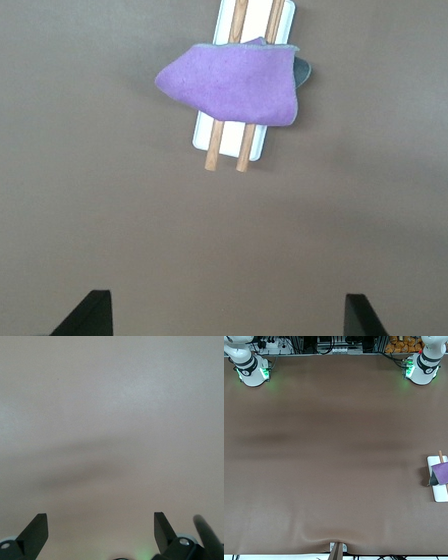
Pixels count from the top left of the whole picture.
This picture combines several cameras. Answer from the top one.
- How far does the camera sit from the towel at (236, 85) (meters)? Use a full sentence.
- The towel at (236, 85) sits 0.466 meters from the camera.
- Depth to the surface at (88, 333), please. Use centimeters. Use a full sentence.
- Seen from the camera, the surface at (88, 333) lies at a depth of 13.4 centimeters.
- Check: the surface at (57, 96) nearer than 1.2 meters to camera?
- Yes.
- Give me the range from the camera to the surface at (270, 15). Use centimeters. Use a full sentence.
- From where the picture was taken, the surface at (270, 15) is about 48.3 centimeters away.
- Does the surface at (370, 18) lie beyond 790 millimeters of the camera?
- No.
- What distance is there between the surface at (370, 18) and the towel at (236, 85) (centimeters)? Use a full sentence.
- The actual distance between the surface at (370, 18) and the towel at (236, 85) is close to 25.6 centimeters.
